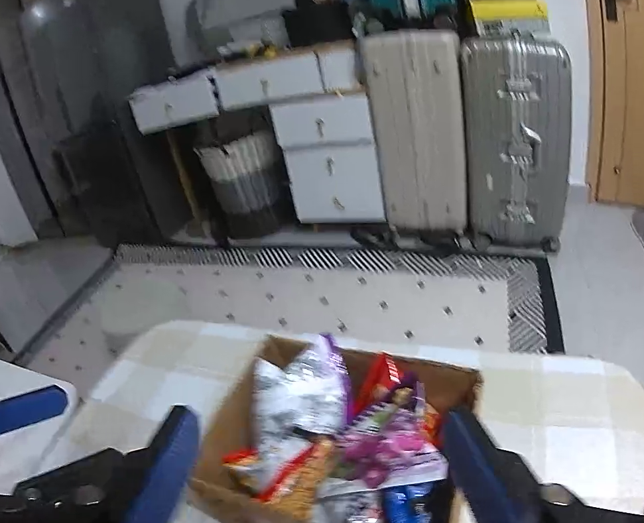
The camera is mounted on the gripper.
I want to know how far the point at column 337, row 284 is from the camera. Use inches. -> 57.3 in
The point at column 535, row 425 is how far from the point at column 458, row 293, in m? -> 0.986 m
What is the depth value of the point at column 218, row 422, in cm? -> 31.8 cm
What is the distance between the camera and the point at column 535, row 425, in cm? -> 34.8 cm
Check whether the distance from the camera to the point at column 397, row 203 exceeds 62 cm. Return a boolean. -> True
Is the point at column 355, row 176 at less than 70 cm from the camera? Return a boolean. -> False
